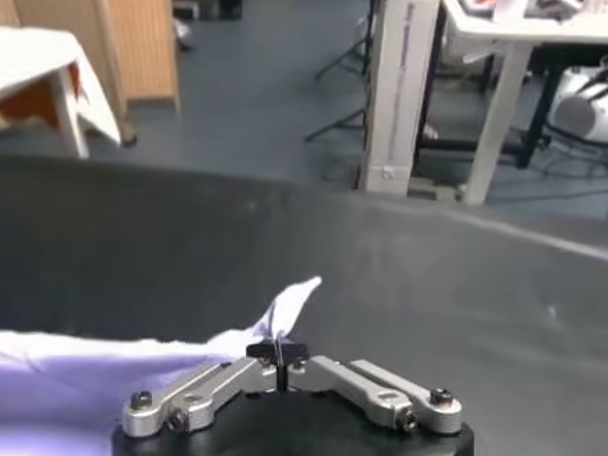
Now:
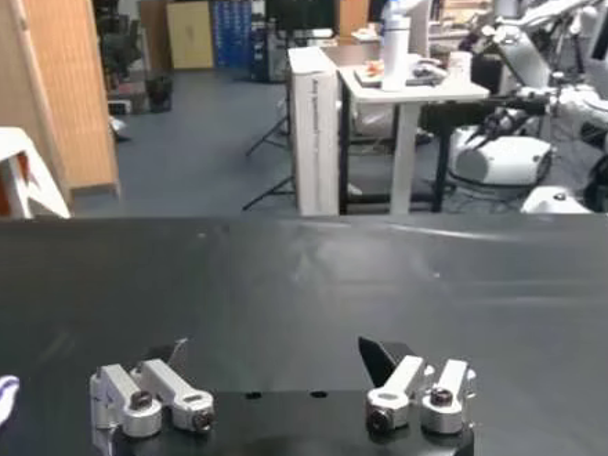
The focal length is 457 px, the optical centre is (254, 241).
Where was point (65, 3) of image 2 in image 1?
out of view
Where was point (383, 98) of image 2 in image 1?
[492, 34]
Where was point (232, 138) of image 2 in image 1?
[303, 57]
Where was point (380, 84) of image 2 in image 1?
[491, 14]
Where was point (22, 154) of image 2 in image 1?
[73, 64]
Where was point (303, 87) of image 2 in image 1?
[396, 12]
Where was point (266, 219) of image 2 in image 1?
[332, 191]
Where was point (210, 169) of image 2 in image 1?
[275, 90]
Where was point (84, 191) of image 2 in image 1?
[142, 103]
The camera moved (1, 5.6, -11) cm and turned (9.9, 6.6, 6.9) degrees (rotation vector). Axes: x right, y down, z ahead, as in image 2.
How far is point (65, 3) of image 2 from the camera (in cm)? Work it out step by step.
Same point in image 1: out of view, so can't triangulate
Estimated depth ≈ 226.4 cm
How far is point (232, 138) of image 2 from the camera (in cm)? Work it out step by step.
Same point in image 1: (303, 57)
Lens distortion: small
Corrected for the turn = (303, 57) rotated by (-9.9, -6.6, -6.9) degrees = (232, 143)
Disparity in y = 143 - 138 = 5 px, too small to triangulate
Estimated depth ≈ 381.7 cm
